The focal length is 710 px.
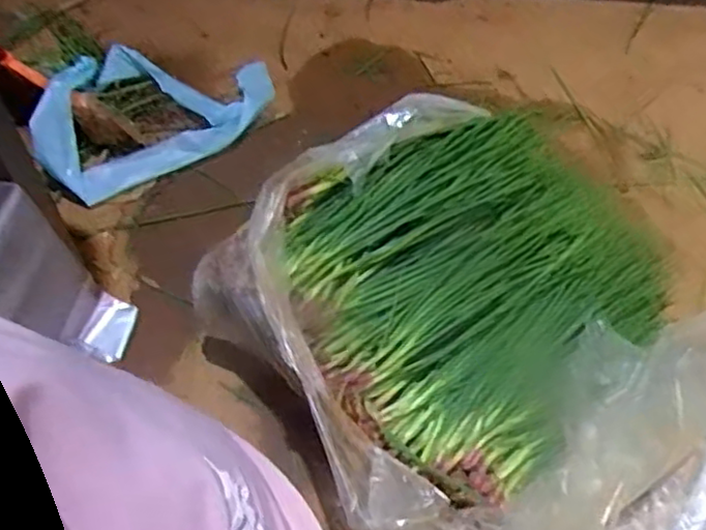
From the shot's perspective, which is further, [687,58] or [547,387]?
[687,58]

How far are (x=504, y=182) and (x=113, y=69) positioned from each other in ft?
2.72

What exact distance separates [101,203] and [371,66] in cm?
59.6

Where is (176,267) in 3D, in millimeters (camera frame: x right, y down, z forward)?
(-282, 4, 1142)

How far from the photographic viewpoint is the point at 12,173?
0.91 m

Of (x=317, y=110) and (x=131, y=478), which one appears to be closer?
(x=131, y=478)

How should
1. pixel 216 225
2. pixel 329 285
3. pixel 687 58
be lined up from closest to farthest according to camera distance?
pixel 329 285, pixel 216 225, pixel 687 58

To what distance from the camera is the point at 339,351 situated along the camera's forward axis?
0.87 metres

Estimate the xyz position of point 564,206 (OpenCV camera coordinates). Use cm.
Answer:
(29.2, -8.1, 98.5)

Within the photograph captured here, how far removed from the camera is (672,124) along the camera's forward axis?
1372mm

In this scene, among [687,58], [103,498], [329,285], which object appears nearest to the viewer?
[103,498]

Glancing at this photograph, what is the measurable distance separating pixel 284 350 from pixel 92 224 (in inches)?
22.12

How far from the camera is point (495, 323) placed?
911mm

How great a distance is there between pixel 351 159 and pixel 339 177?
0.095ft

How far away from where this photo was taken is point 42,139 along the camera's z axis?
48.76 inches

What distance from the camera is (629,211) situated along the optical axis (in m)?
1.07

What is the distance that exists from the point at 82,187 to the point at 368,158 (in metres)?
0.58

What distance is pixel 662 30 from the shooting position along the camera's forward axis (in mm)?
1436

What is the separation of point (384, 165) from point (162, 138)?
526 mm

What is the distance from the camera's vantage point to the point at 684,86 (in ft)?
4.51

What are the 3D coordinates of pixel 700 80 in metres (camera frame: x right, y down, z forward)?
(0.683, -0.364, 1.405)

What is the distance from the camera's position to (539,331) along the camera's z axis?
940 millimetres

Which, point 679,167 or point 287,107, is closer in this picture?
point 679,167
